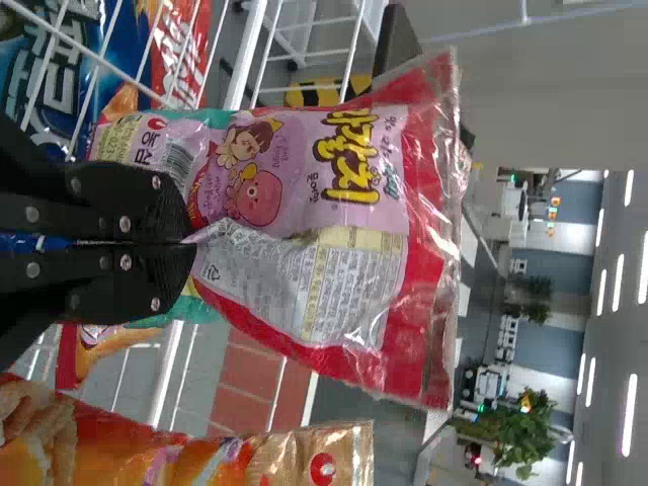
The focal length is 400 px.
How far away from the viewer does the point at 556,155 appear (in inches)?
69.04

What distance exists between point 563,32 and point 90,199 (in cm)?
153.4

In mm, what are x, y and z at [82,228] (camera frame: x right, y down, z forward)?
(-70, -4, 113)

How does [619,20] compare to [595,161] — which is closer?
[619,20]

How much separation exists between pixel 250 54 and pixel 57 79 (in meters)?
0.138

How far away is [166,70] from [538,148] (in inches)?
71.61

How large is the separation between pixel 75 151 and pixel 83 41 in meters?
0.068

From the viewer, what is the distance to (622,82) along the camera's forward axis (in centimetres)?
129.4

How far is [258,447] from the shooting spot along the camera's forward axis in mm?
179

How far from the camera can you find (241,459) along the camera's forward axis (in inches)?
6.97

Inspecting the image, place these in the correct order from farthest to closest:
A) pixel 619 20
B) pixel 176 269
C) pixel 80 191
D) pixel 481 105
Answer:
1. pixel 481 105
2. pixel 619 20
3. pixel 176 269
4. pixel 80 191

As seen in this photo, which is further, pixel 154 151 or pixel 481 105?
pixel 481 105

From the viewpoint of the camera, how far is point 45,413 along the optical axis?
198mm

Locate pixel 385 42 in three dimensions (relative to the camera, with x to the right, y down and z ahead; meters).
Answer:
(0.150, -0.529, 1.053)

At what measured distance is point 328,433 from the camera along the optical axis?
0.182m

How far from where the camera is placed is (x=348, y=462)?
178 mm

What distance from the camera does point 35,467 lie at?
0.179m

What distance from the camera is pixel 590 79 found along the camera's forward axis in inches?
52.27

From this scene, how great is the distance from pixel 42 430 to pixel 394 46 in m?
1.123

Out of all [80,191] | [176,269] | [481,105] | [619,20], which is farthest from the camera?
[481,105]

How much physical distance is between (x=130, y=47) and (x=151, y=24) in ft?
0.074

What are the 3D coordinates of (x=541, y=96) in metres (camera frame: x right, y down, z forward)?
(0.786, -0.534, 1.463)

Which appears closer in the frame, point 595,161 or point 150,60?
point 150,60
